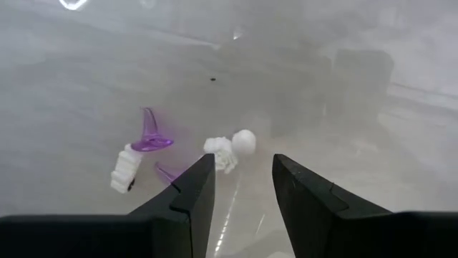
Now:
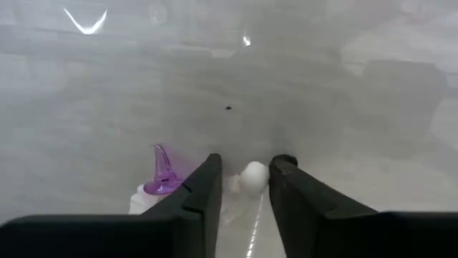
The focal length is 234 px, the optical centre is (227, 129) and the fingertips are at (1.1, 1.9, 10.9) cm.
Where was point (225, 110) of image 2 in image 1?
[209, 81]
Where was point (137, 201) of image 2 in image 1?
[125, 156]
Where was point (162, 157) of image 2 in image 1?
[150, 119]
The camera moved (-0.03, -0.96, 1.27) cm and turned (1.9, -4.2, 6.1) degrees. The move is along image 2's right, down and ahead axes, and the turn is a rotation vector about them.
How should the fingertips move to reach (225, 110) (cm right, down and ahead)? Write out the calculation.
Match in image 1: (209, 81)
Lens distortion: small
Corrected for the turn = (209, 81) rotated by (-1.9, 4.2, -6.1) degrees = (222, 90)
Shift in y = 90 - 110 = -20 px
Pixels from centre = 90 - 129 = -39 px
Depth = (focal length * move down - pixels from centre * move ahead) / shift = (234 * (-0.96) - (-39) * 1.27) / (-20) = (-224.64 - (-49.53)) / (-20) = -175.11 / (-20) = 8.8 cm
Right of the camera = (x - centre x) * depth / focal length = (225 - 227) * 8.8 / 234 = -0.1 cm
Down from the camera = (y - centre y) * depth / focal length = (110 - 129) * 8.8 / 234 = -0.7 cm
From the fingertips = (right, down, depth) - fingertips = (-0.1, -0.7, 8.8) - (1.1, 1.9, 10.9) = (-1.2, -2.6, -2.1) cm
Between the fingers? no
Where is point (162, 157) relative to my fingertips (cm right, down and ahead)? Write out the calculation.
Match in image 1: (150, 119)
Lens distortion: small
Corrected for the turn = (150, 119) rotated by (-1.9, 4.2, -6.1) degrees = (168, 134)
Shift in y = 134 - 157 = -23 px
Pixels from centre = 134 - 129 = 5 px
Depth = (focal length * move down - pixels from centre * move ahead) / shift = (234 * (-0.96) - 5 * 1.27) / (-23) = (-224.64 - 6.35) / (-23) = -230.99 / (-23) = 10.0 cm
Right of the camera = (x - centre x) * depth / focal length = (162 - 227) * 10.0 / 234 = -2.8 cm
Down from the camera = (y - centre y) * depth / focal length = (157 - 129) * 10.0 / 234 = 1.2 cm
From the fingertips = (right, down, depth) - fingertips = (-2.8, 1.2, 10.0) - (1.1, 1.9, 10.9) = (-3.9, -0.7, -0.9) cm
Between the fingers? maybe
